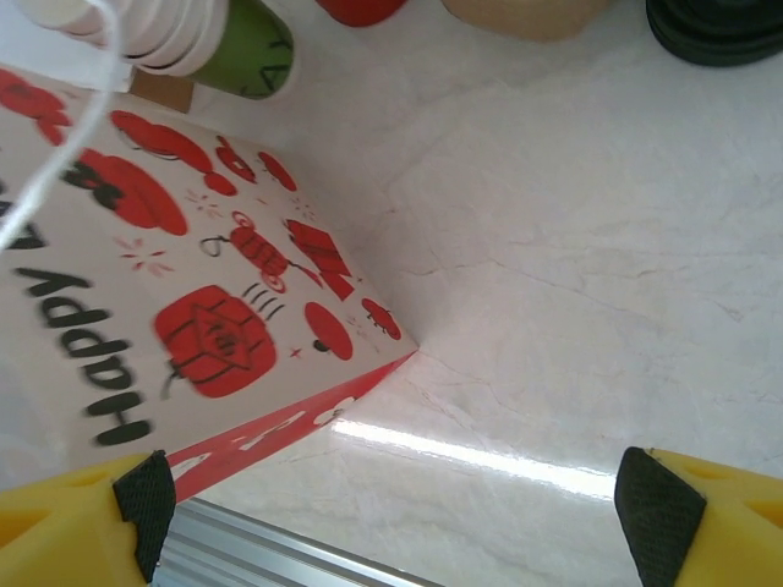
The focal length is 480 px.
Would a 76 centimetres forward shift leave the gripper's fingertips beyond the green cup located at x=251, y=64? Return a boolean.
True
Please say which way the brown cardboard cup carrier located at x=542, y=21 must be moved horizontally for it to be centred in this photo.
left
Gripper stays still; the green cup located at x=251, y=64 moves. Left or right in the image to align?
right
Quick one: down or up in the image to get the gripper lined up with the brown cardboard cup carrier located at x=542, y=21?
up
